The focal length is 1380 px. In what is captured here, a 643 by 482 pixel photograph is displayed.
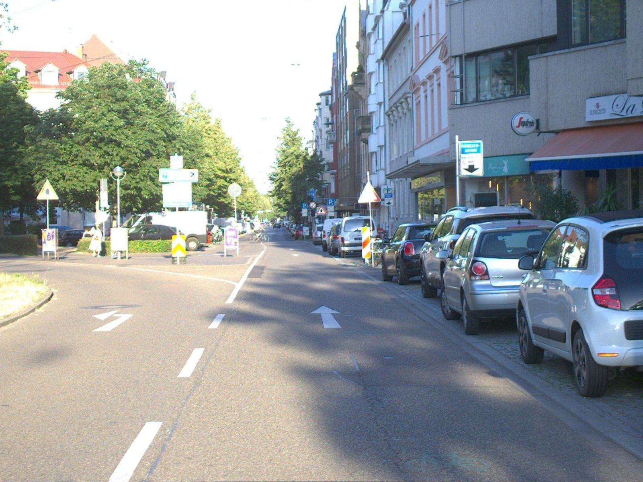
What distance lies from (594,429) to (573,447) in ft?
3.29

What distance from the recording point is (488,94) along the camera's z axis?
171 feet

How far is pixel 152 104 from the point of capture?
79.0 metres

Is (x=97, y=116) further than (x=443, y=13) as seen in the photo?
Yes

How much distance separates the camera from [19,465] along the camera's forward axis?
347 inches

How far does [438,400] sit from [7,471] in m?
4.53

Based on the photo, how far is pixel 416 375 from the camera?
1395cm

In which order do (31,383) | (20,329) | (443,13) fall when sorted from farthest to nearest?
(443,13)
(20,329)
(31,383)

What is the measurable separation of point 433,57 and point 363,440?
58.1 metres

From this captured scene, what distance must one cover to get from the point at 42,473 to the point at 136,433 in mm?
1630

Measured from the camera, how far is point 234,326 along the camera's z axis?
67.3 feet

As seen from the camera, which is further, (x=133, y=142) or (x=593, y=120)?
(x=133, y=142)

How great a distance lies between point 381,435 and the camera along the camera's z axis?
10.1 m

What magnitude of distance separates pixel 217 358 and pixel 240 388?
2805mm

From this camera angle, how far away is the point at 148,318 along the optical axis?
22729 mm

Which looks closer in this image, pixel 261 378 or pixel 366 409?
pixel 366 409

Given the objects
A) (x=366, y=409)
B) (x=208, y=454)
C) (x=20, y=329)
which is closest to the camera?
(x=208, y=454)

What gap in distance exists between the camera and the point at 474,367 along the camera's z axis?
48.5 feet

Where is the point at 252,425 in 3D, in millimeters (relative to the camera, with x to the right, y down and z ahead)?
(-528, 1417, 10614)

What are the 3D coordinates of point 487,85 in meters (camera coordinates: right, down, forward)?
(6.34, -5.89, 52.67)

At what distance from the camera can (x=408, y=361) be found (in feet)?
50.4

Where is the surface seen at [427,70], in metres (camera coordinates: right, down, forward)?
(5.29, -8.43, 68.58)

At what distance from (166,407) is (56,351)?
5.67 m
